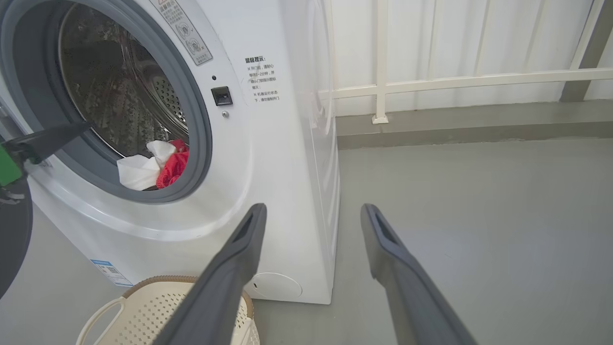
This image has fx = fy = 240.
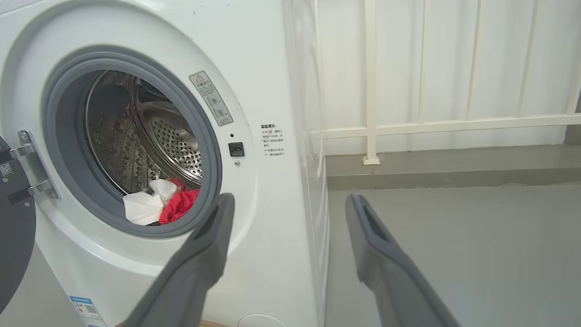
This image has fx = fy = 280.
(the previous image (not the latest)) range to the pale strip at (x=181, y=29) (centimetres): 24.3
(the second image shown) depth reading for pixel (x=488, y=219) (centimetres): 88.0
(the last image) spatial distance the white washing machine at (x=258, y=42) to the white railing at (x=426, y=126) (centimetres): 93.3
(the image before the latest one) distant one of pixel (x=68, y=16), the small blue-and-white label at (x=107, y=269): small blue-and-white label at (x=107, y=269)
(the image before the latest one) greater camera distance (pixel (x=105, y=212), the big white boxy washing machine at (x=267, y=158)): pixel (x=105, y=212)
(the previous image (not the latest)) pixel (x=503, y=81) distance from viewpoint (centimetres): 88.4
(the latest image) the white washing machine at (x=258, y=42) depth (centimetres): 32.7
